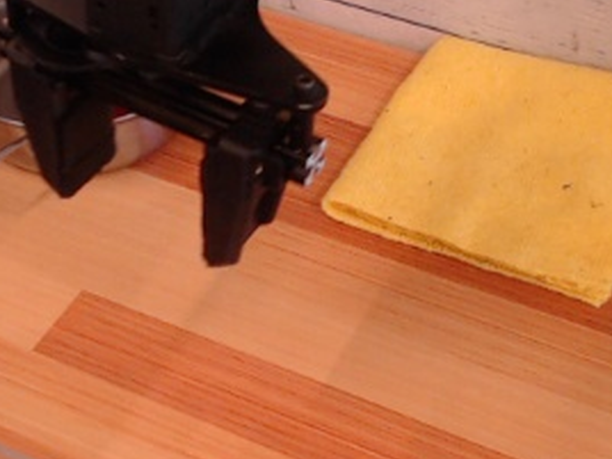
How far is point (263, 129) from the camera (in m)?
0.355
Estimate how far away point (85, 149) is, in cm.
41.0
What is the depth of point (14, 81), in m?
0.383
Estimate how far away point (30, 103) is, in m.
0.386
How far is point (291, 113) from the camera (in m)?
0.345
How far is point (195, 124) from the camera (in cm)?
36.9
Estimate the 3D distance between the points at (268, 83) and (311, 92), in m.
0.011
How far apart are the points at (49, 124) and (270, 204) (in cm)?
6.6
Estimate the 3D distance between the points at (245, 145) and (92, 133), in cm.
7.4
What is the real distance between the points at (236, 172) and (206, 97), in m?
0.026
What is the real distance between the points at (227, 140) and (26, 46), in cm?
6.6
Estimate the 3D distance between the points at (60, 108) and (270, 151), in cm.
6.7
